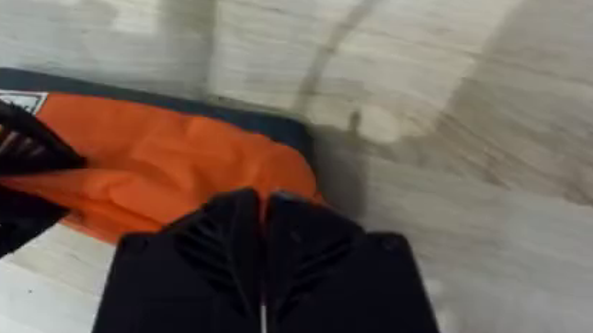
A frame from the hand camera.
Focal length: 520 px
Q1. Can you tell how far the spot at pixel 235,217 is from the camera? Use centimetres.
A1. 16.1 cm, roughly.

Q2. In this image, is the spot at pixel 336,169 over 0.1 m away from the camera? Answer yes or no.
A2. yes

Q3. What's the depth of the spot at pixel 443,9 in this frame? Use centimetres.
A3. It's roughly 24.1 cm from the lens.

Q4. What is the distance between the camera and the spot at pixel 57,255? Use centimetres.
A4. The camera is 34.3 cm from the spot at pixel 57,255.

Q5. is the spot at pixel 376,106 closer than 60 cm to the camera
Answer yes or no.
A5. yes

